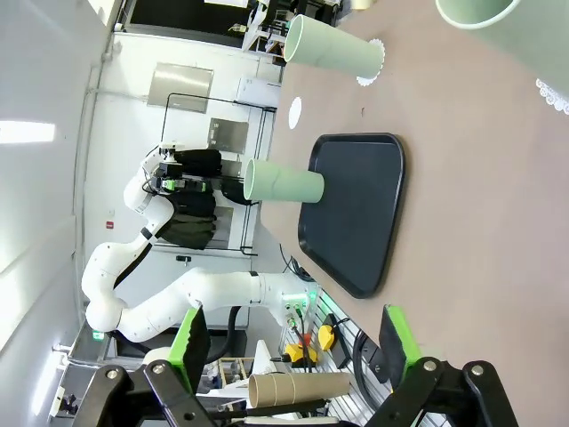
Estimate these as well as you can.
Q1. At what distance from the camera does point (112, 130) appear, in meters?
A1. 3.779 meters

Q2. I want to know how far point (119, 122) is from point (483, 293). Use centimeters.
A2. 449.4 centimeters

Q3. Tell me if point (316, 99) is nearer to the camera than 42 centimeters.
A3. no

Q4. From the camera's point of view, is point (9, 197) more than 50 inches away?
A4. yes

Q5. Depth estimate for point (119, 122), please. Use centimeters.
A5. 377.5 centimeters

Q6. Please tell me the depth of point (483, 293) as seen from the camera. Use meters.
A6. 0.291 meters

